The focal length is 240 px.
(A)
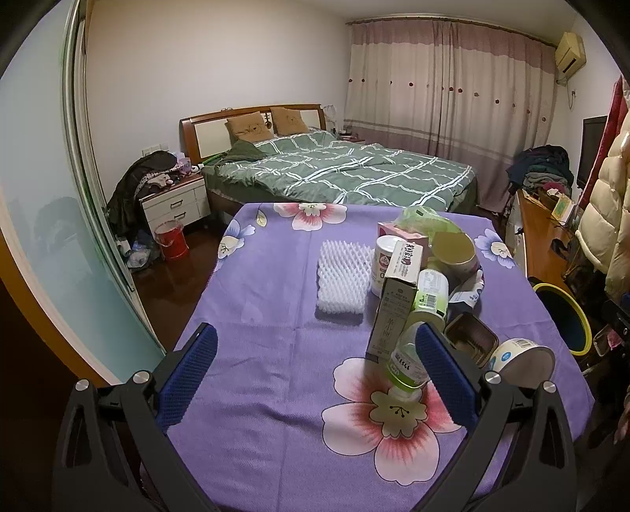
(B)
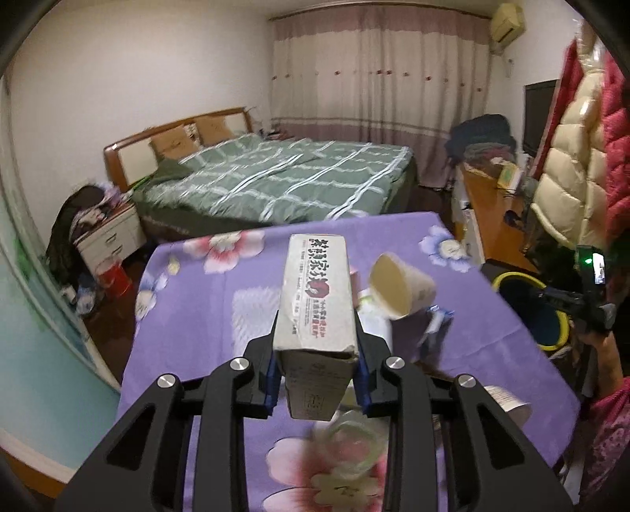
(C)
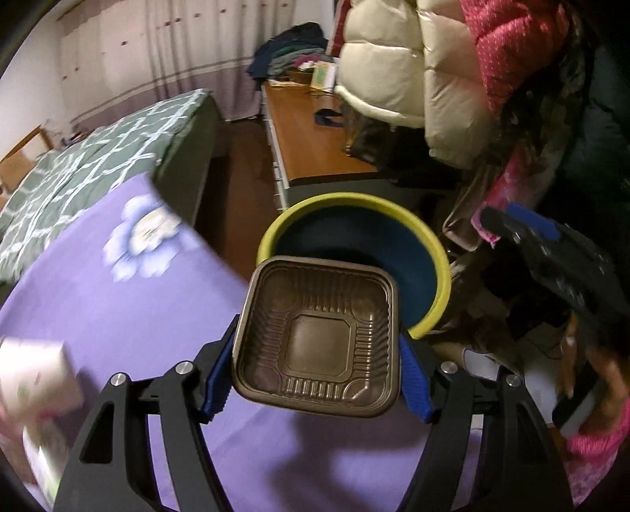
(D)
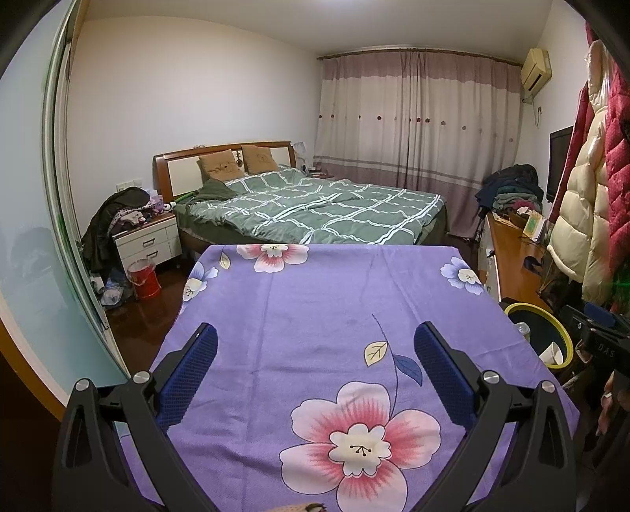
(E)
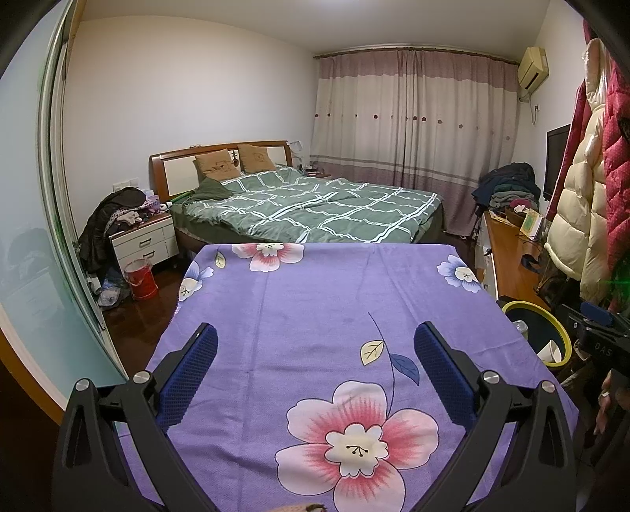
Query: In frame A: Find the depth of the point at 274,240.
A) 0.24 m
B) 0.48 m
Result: B
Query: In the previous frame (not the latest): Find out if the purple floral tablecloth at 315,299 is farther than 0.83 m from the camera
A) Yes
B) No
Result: B
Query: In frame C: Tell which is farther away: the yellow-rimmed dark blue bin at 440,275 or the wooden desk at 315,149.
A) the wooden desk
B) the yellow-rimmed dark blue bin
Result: A
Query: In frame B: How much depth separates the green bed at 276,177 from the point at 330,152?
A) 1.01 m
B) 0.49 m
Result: B
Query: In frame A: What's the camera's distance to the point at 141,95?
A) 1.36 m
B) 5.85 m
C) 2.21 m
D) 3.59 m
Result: A
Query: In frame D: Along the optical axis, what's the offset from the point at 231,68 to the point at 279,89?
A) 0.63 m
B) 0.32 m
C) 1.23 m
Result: A
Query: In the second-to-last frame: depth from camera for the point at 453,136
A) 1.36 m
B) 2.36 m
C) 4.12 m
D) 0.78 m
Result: B
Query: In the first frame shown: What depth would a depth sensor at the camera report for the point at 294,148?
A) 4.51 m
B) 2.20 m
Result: B
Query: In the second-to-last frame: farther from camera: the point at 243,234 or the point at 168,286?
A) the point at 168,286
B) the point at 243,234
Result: A
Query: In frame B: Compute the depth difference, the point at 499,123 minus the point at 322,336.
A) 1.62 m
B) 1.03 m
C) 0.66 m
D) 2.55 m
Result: A
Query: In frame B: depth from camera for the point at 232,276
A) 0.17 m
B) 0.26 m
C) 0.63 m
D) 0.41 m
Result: D
